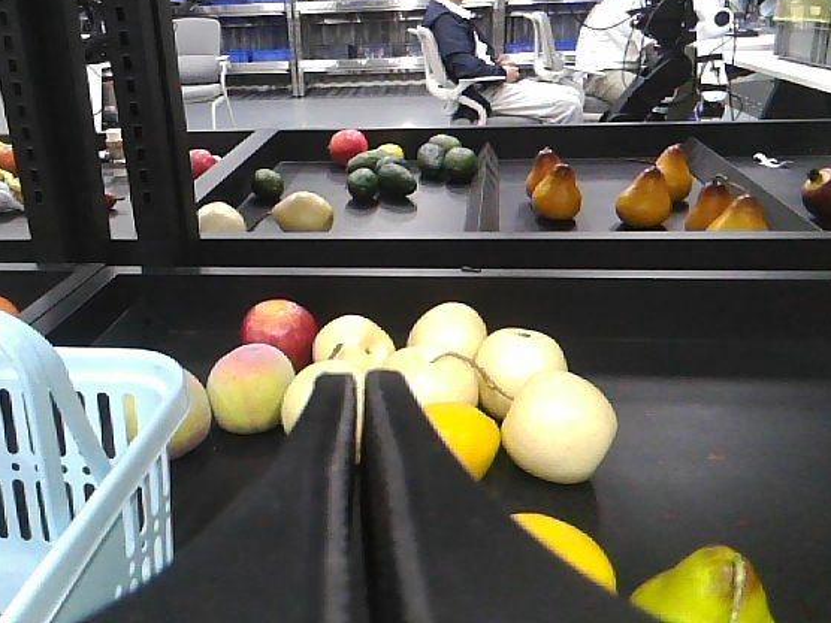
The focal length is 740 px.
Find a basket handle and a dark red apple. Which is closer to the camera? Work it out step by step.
Basket handle: pixel (36, 362), depth ≈ 29.1 cm
Dark red apple: pixel (821, 181), depth ≈ 106.5 cm
Comparison: 29.1 < 106.5
Answer: basket handle
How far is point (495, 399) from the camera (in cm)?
61.0
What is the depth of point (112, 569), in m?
0.368
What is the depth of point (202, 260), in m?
0.922
